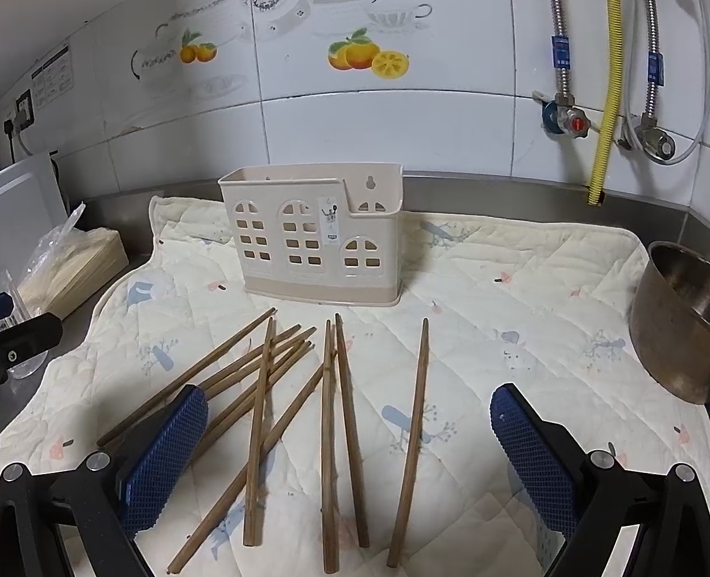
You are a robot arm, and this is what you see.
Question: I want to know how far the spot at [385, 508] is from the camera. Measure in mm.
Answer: 194 millimeters

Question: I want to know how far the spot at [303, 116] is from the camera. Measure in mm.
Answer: 418 millimeters

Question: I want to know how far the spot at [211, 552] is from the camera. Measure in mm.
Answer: 164 millimeters

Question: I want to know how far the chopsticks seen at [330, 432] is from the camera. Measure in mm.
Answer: 249 millimeters

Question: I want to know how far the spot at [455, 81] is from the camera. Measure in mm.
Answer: 357 millimeters

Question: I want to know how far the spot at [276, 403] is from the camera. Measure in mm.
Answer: 276 millimeters

